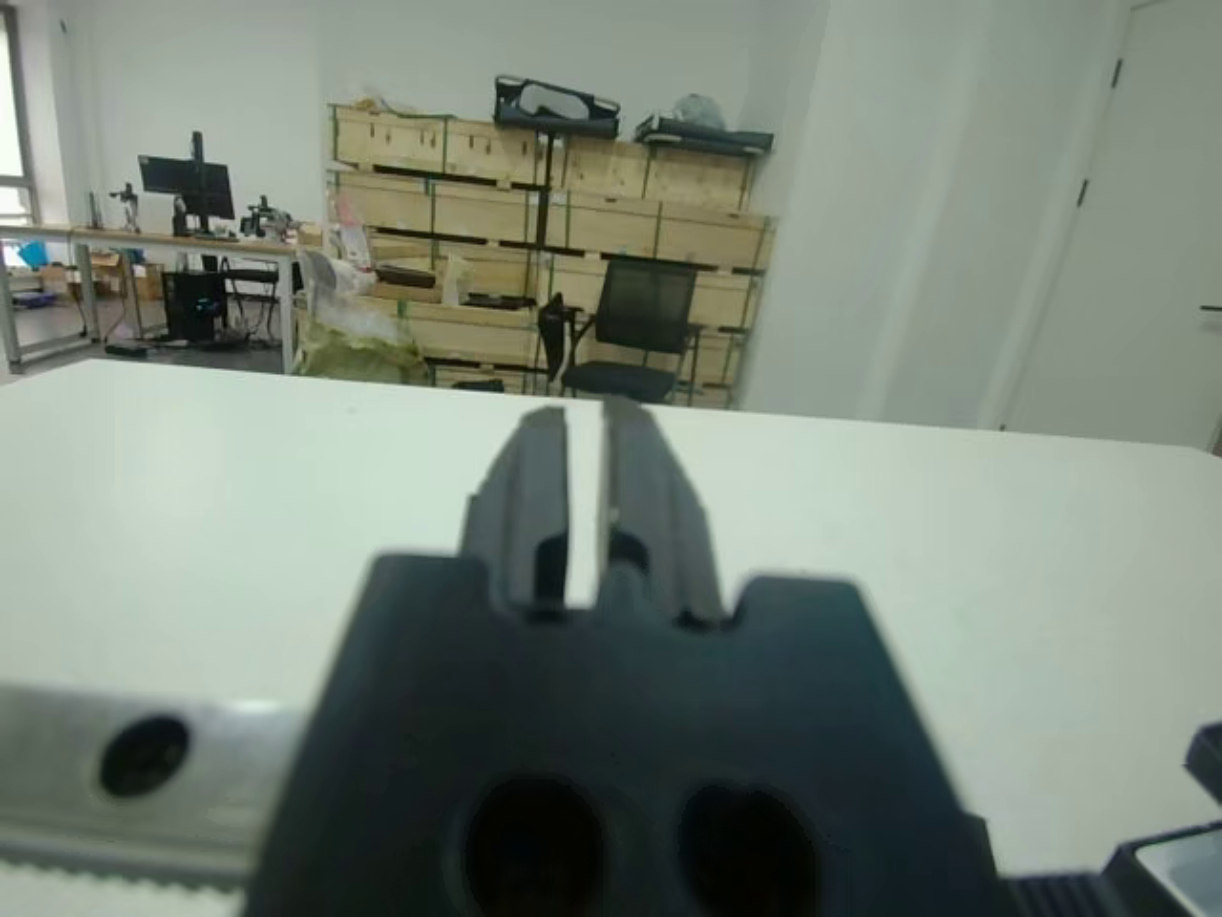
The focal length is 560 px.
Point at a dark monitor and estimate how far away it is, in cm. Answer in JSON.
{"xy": [167, 176], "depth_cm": 304.9}
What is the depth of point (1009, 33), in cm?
217.0
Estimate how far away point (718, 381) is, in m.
2.806
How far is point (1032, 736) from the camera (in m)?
0.222
